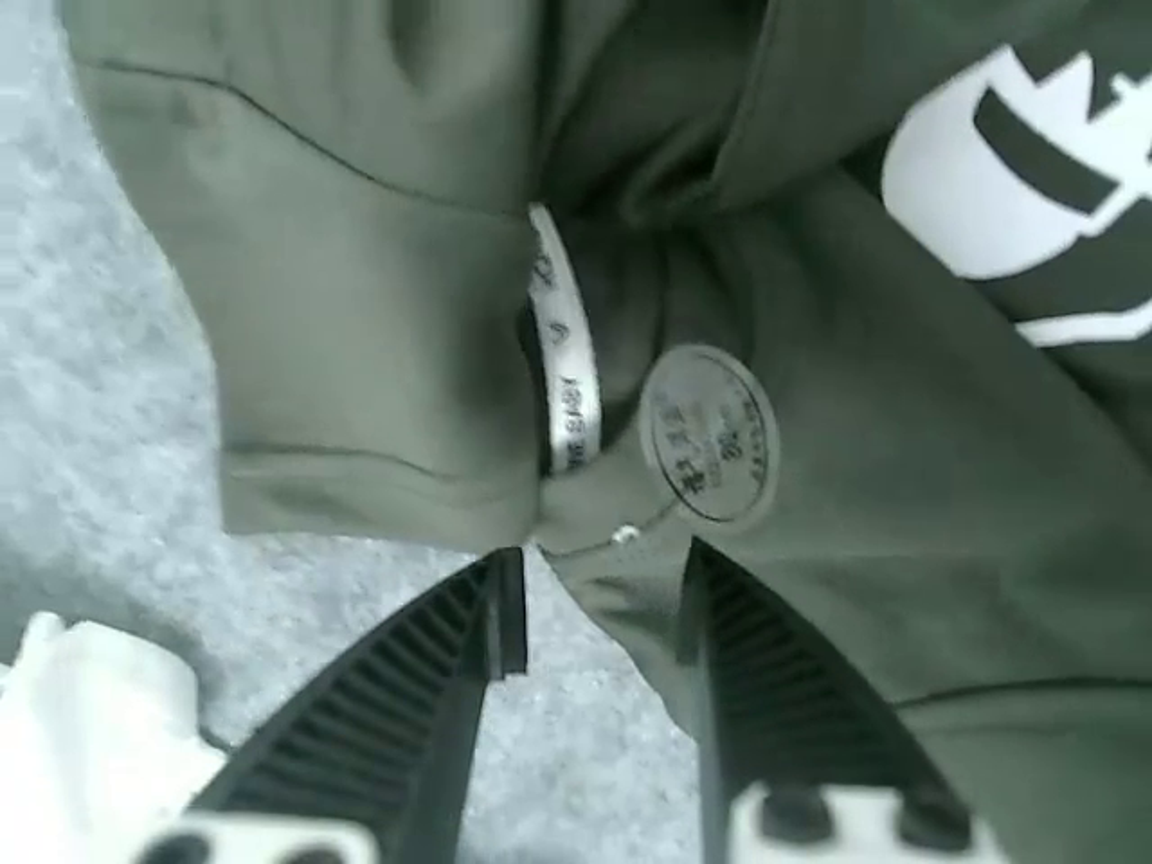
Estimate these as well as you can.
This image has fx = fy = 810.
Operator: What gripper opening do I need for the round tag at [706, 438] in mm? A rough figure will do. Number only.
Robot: 34
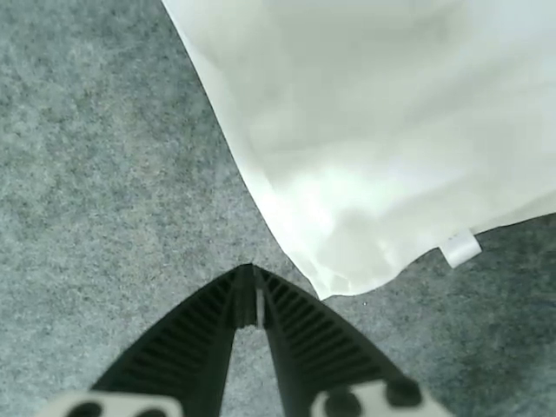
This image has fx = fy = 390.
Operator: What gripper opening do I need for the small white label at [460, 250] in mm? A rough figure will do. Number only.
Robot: 15
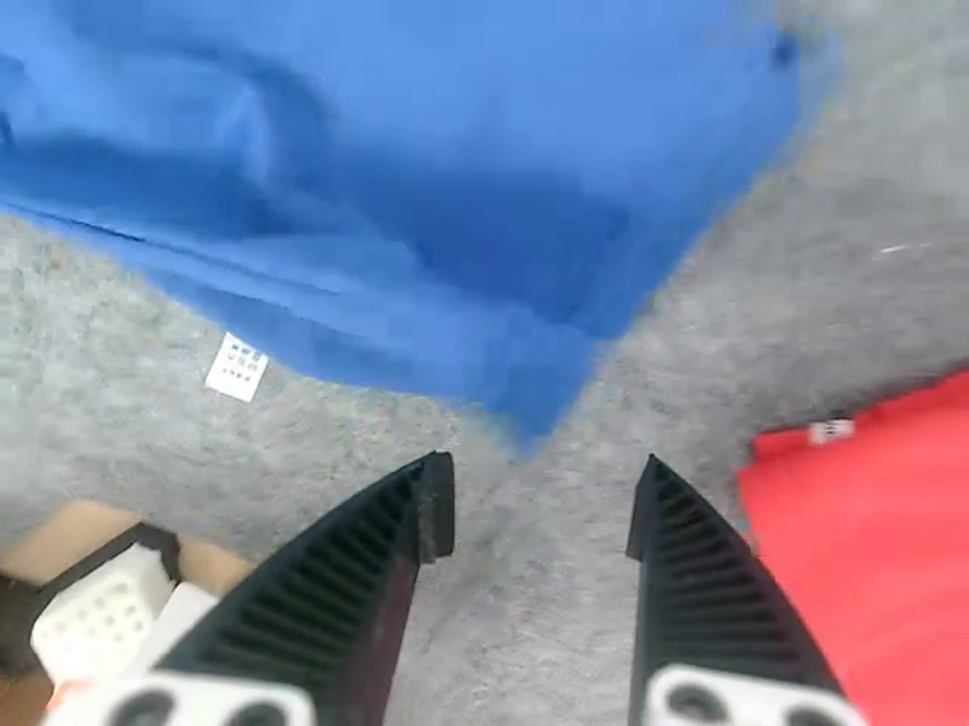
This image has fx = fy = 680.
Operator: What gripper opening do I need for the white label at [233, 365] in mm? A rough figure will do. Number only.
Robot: 16
